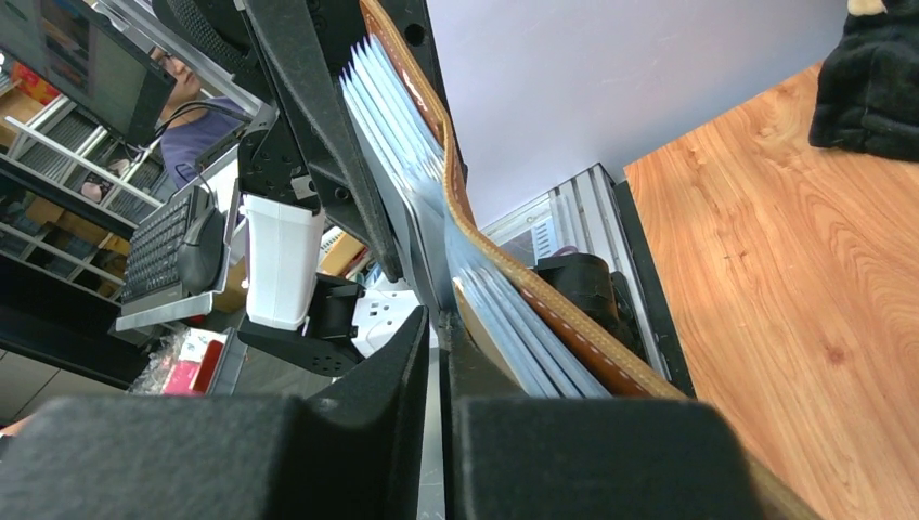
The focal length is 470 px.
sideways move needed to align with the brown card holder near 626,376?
39 mm to the right
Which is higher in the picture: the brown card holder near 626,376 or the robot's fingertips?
the robot's fingertips
